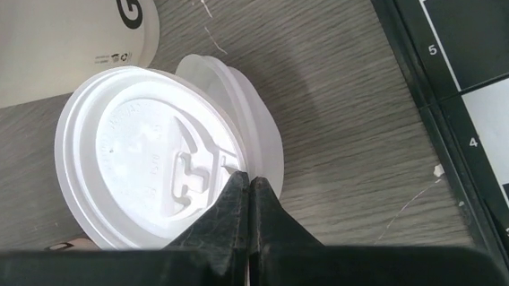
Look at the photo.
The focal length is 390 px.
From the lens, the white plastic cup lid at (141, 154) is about 17.0cm away.
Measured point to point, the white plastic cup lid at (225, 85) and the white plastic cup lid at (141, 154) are 4.8cm apart.
